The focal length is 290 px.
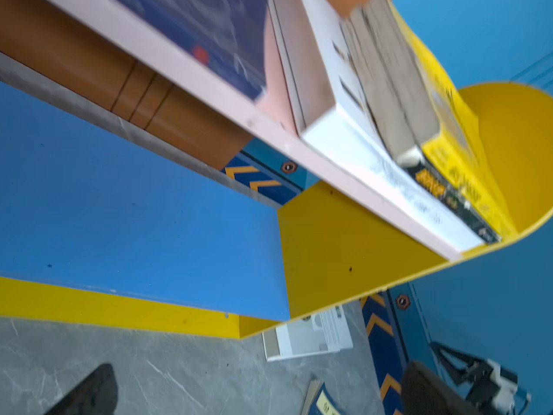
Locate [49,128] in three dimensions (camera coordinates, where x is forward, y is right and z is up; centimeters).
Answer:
(33.3, -26.8, 8.7)

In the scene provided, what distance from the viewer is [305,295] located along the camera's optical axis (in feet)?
1.538

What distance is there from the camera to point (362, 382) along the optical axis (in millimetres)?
771

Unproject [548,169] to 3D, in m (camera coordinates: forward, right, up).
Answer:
(0.302, 0.265, 0.034)

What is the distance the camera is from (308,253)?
0.491 meters

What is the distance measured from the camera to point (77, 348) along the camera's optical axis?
0.375 m

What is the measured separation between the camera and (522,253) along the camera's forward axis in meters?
0.755

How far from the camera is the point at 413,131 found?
0.594 ft

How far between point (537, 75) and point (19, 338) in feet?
3.198

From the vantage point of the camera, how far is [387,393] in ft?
2.794

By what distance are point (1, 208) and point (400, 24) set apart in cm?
37.8

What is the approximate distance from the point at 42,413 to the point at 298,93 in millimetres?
434

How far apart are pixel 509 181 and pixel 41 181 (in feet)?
1.629

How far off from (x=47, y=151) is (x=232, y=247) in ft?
0.861

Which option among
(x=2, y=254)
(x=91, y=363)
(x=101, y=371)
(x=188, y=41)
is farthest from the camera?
(x=91, y=363)

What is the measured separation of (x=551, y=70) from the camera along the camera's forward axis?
621mm

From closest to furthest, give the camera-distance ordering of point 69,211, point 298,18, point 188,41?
point 188,41, point 298,18, point 69,211

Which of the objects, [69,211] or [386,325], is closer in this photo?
[69,211]

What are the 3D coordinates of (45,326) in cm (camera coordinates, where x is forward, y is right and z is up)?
(36.1, -29.9, -14.4)

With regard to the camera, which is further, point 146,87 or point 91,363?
point 146,87

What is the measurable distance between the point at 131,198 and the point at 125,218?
29 mm

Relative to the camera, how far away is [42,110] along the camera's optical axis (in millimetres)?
336

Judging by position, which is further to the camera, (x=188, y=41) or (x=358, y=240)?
(x=358, y=240)
